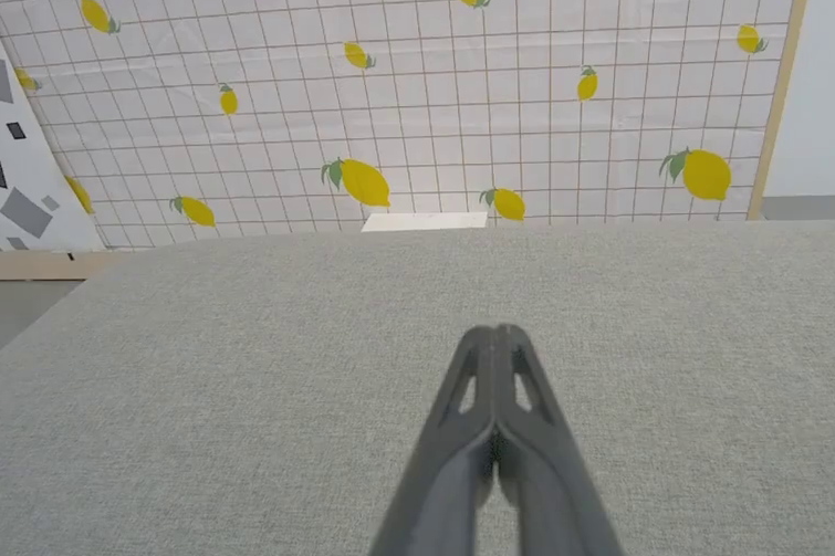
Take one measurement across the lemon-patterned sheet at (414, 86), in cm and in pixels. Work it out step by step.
True size ≈ 127.0 cm
Edge pixels: (23, 86), (775, 86)
Size in the image = 775 - 23 = 752 px
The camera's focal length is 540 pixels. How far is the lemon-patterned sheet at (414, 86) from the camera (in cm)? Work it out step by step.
Distance from the camera = focal length × true size / size in the image = 540 × 127.0 / 752 = 91.2 cm
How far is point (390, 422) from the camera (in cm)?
27.2
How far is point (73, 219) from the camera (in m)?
1.096
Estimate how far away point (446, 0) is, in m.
0.796
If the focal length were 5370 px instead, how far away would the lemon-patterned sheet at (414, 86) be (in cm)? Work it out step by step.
Distance from the camera = focal length × true size / size in the image = 5370 × 127.0 / 752 = 906.9 cm
